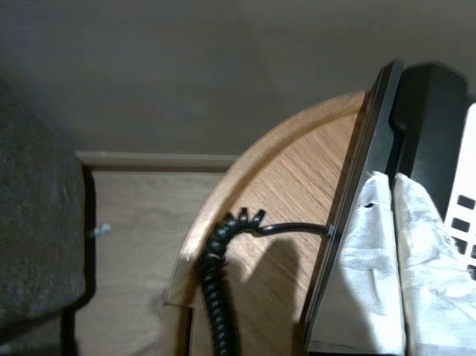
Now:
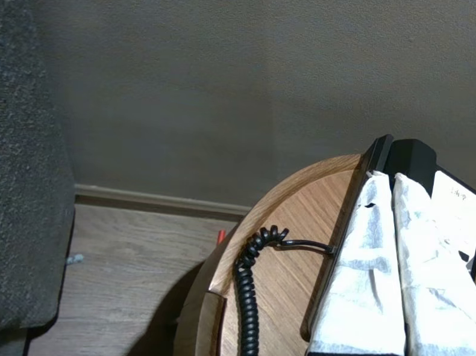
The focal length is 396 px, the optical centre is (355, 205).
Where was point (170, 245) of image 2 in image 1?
[196, 205]
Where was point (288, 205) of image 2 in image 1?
[269, 174]
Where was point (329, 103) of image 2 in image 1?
[323, 25]
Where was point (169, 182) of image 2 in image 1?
[174, 142]
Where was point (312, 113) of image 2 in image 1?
[306, 42]
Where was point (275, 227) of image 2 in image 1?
[245, 210]
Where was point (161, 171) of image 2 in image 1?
[159, 132]
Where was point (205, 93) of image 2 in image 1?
[163, 33]
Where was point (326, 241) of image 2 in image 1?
[324, 216]
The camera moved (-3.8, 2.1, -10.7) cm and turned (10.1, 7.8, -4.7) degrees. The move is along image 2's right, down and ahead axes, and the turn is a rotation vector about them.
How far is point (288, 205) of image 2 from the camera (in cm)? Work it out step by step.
Same point in image 1: (269, 174)
Lens distortion: small
Corrected for the turn = (269, 174) rotated by (-10.1, -7.8, 4.7) degrees = (210, 235)
Shift in x = 210 − 288 = -78 px
Pixels from centre = 210 − 355 = -145 px
Depth = (focal length × move right − pixels from centre × move ahead) / shift = (396 × (-3.8) − (-145) × (-10.7)) / (-78) = (-1504.8 − 1551.5) / (-78) = -3056.3 / (-78) = 39.2 cm
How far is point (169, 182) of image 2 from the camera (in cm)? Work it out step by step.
Same point in image 1: (174, 142)
Lens distortion: small
Corrected for the turn = (174, 142) rotated by (-10.1, -7.8, 4.7) degrees = (111, 193)
Shift in x = 111 − 169 = -58 px
Pixels from centre = 111 − 355 = -244 px
Depth = (focal length × move right − pixels from centre × move ahead) / shift = (396 × (-3.8) − (-244) × (-10.7)) / (-58) = (-1504.8 − 2610.8) / (-58) = -4115.6 / (-58) = 71.0 cm
